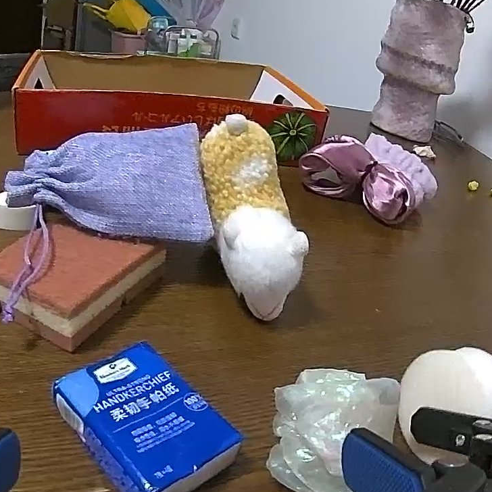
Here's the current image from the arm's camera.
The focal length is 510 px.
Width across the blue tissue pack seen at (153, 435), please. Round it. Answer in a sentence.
To grasp the blue tissue pack seen at (153, 435), the gripper must open about 0.05 m.
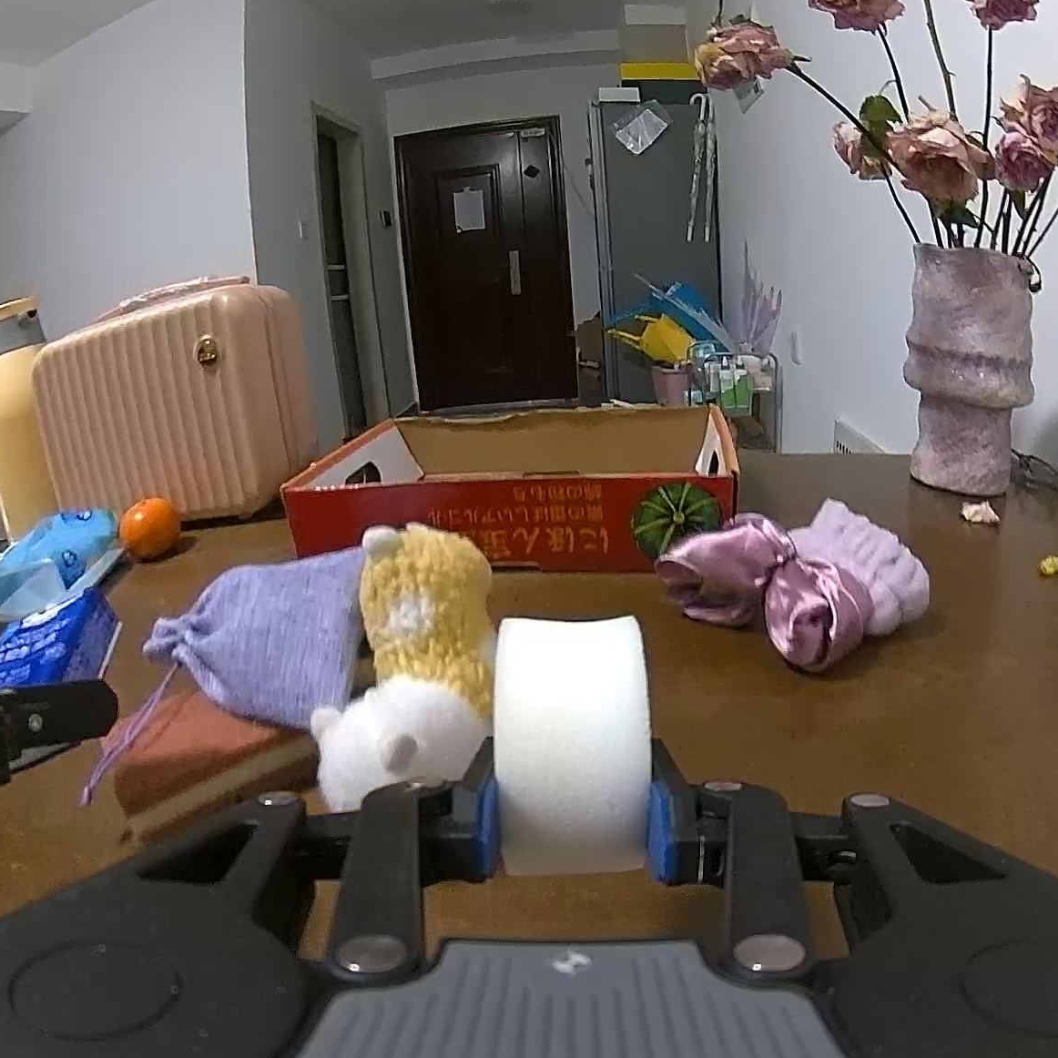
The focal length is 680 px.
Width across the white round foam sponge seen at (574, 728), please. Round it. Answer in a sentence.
To grasp the white round foam sponge seen at (574, 728), the gripper must open about 0.03 m.
